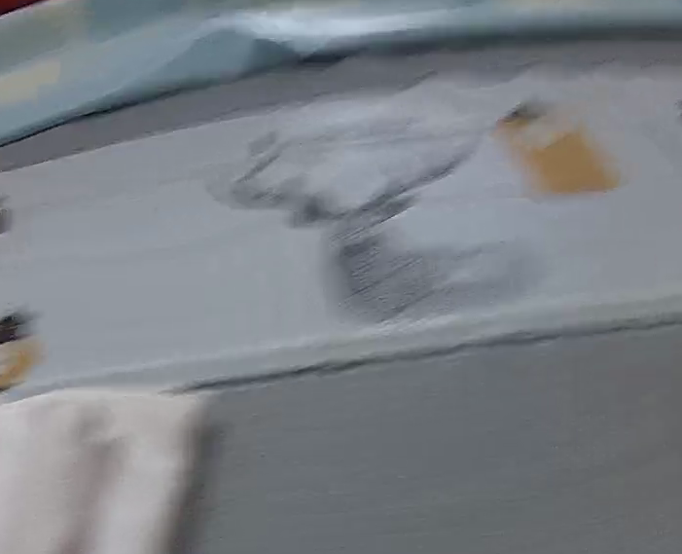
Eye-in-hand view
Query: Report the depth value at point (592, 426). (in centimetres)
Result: 32.4 cm
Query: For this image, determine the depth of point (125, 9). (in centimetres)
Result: 79.4 cm
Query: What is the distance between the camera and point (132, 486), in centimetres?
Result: 30.4 cm
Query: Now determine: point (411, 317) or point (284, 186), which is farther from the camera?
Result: Point (284, 186)
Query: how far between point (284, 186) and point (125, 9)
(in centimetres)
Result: 42.3 cm
